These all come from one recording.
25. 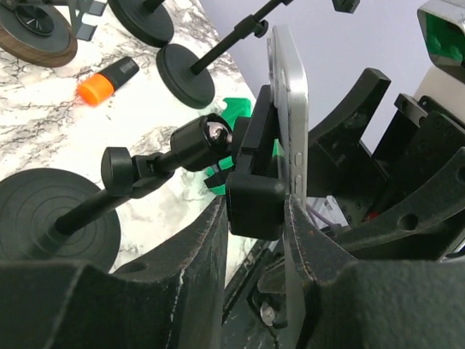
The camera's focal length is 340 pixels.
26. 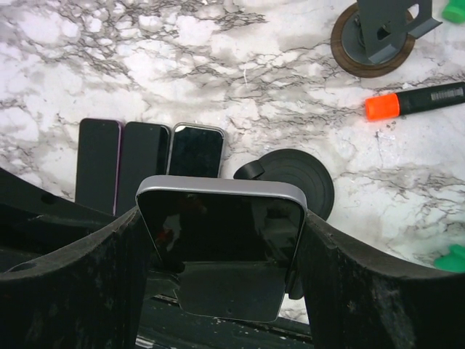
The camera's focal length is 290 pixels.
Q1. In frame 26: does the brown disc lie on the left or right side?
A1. right

